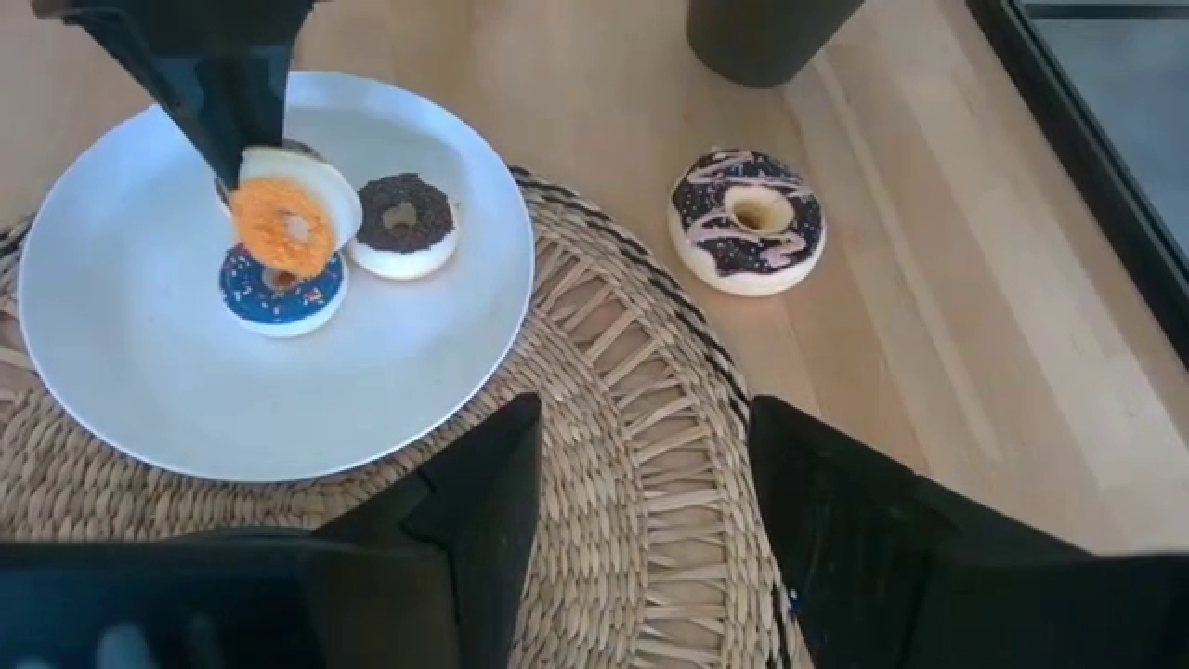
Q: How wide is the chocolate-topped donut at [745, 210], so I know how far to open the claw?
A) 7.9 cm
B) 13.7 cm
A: A) 7.9 cm
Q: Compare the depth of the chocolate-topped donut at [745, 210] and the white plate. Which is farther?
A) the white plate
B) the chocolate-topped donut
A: B) the chocolate-topped donut
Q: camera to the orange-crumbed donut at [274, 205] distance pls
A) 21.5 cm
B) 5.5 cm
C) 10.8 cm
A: A) 21.5 cm
